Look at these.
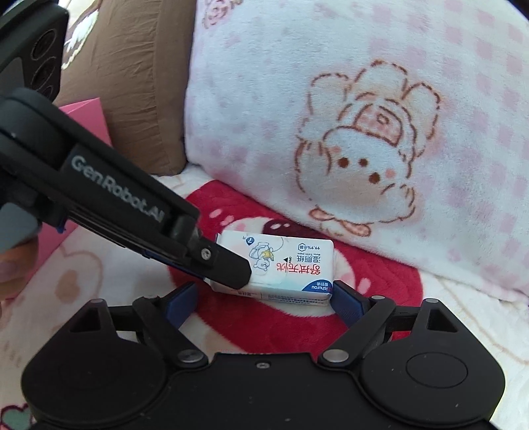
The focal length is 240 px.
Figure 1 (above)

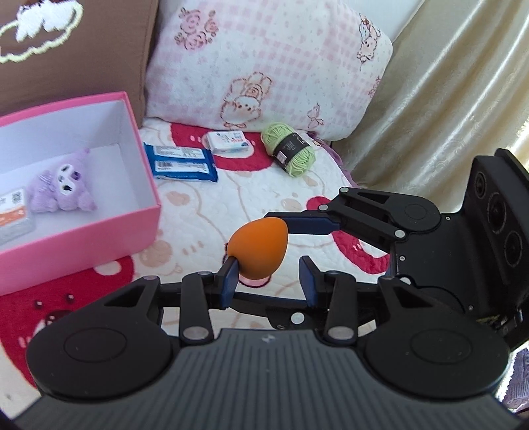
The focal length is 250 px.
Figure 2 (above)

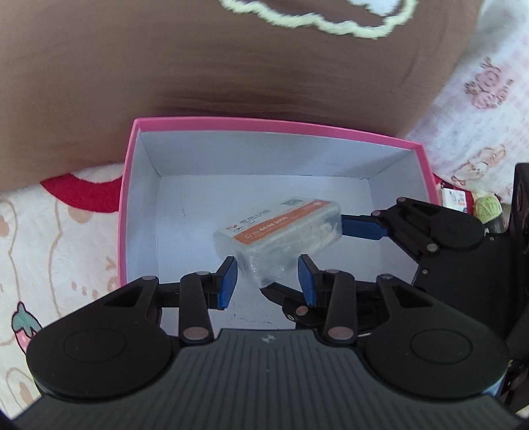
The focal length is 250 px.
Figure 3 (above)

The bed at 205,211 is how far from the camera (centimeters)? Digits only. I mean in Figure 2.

38.0

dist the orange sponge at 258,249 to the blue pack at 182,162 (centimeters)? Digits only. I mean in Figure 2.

28.8

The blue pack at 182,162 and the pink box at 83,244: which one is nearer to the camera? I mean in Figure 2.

pink box

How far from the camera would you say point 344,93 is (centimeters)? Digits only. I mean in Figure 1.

14.2

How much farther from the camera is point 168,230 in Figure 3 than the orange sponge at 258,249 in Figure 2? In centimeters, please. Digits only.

9.0

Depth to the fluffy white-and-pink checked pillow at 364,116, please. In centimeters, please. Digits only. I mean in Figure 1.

14.3

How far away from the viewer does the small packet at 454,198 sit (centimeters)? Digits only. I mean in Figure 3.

35.8

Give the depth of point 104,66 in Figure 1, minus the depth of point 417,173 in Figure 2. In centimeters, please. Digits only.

-49.9

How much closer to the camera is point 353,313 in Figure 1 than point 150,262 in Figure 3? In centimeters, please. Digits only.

10.6

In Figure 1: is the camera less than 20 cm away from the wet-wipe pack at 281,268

Yes.

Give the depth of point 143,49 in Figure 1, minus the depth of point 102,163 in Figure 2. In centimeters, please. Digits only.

-13.8

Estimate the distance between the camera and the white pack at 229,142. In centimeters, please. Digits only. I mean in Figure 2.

46.5

